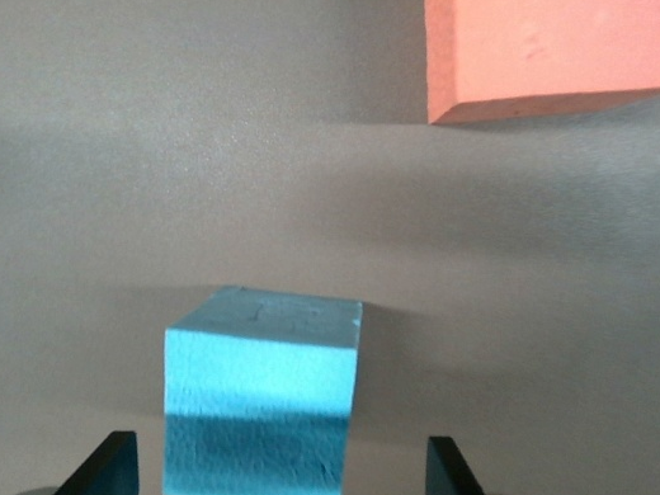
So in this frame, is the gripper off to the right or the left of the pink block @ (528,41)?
left
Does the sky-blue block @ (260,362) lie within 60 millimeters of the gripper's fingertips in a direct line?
yes
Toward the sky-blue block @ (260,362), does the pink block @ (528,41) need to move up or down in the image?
down
